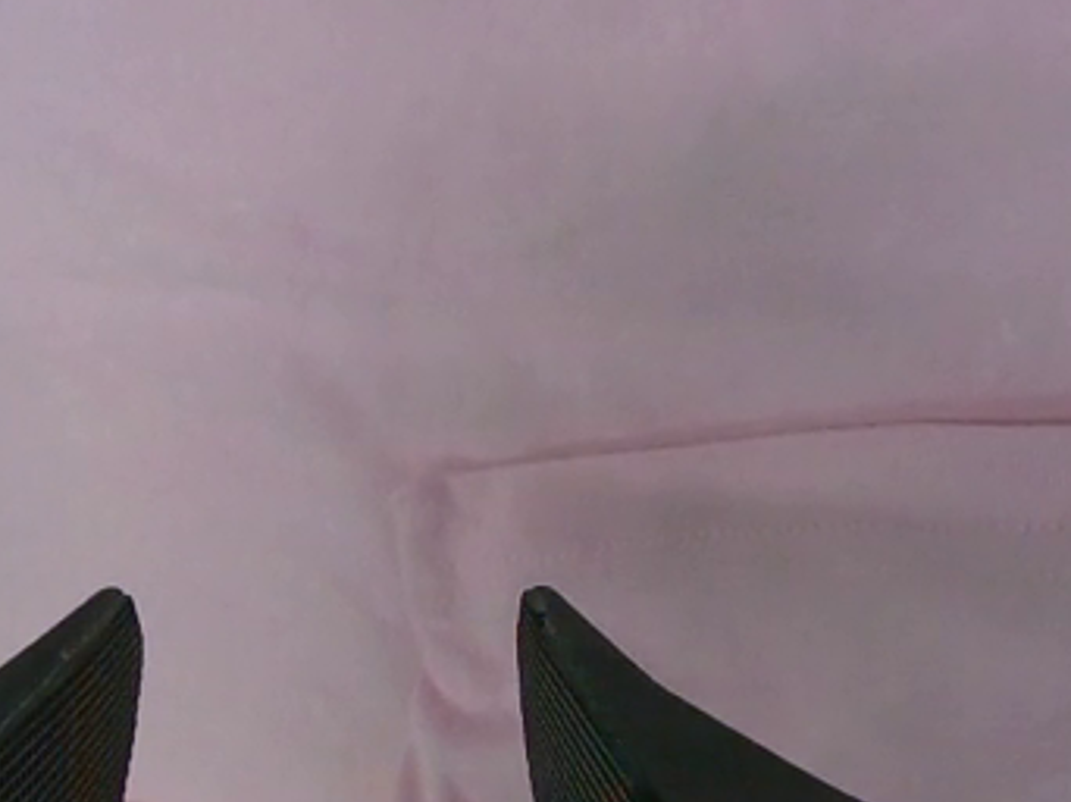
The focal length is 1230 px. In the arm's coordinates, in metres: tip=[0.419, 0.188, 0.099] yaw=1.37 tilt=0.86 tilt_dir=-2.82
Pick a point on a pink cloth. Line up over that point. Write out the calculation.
Pink cloth: at (136, 155)
Going straight down, the gripper lands at: (569, 499)
Gap right in the image ≈ -0.094 m
Gap up in the image ≈ 0.065 m
Image right, in the arm's axes = (cos(yaw), sin(yaw)) = (cos(1.37), sin(1.37)) = (0.199, 0.980)
Image up, in the arm's axes = (-sin(yaw), cos(yaw)) = (-0.980, 0.199)
Move = gap right × image right + gap up × image up = -0.094 × (0.199, 0.980) + 0.065 × (-0.980, 0.199) = (-0.082, -0.079) m
New position = tip + move = (0.419, 0.188) + (-0.082, -0.079) = (0.337, 0.109) m
Distance to move = √((-0.082)² + (-0.079)²) = 0.114 m
Lined up already (within 0.02 m)? 0.114 ≥ 0.02, so no
